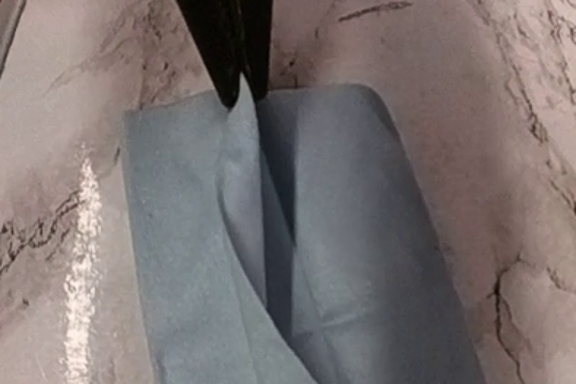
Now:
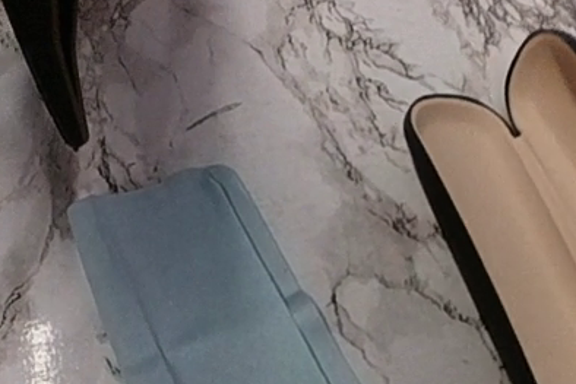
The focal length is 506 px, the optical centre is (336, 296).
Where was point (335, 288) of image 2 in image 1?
[501, 275]
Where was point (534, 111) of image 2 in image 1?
out of view
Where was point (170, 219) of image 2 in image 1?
[305, 135]
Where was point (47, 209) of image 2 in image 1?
[135, 89]
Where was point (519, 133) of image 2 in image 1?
out of view
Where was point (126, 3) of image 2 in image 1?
out of view
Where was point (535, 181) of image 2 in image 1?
out of view
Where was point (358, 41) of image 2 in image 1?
out of view
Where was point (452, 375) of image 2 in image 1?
out of view
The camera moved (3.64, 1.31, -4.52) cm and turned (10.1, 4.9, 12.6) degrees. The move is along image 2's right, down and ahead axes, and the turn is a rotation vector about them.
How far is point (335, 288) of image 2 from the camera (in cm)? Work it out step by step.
Same point in image 1: (501, 275)
Lens distortion: too large to triangulate
Depth by eye ≈ 19.1 cm
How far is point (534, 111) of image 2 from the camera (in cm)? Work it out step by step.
Same point in image 1: out of view, so can't triangulate
Depth by eye ≈ 21.8 cm
